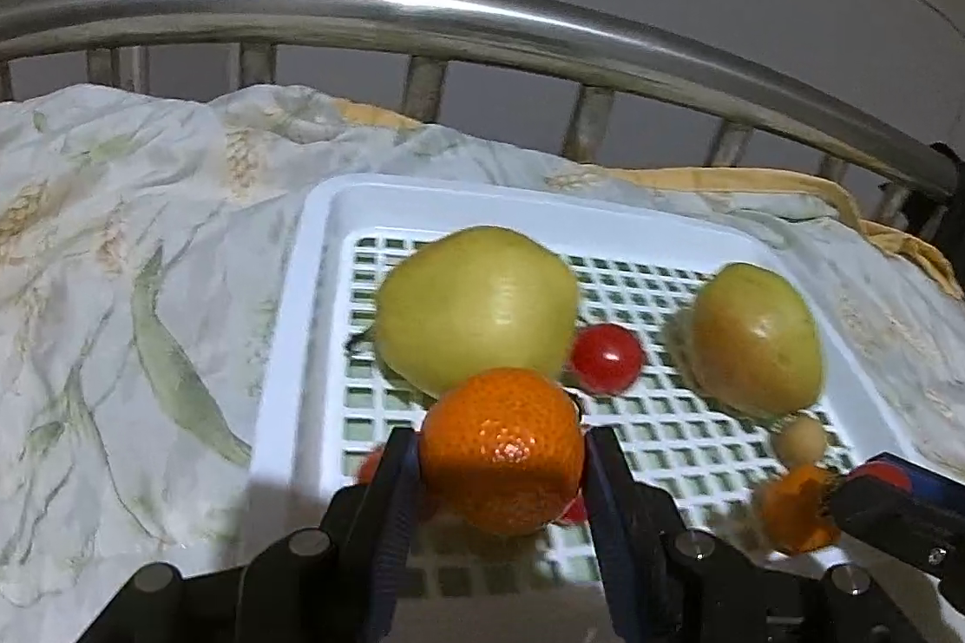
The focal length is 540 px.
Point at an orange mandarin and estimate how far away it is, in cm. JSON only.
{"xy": [500, 449], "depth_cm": 10.2}
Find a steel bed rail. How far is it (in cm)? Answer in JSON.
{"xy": [422, 11], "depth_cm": 33.7}
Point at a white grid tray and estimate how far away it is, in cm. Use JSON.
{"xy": [300, 315], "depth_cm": 20.3}
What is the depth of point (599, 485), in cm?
10.0
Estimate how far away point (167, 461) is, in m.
0.165
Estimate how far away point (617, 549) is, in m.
0.084
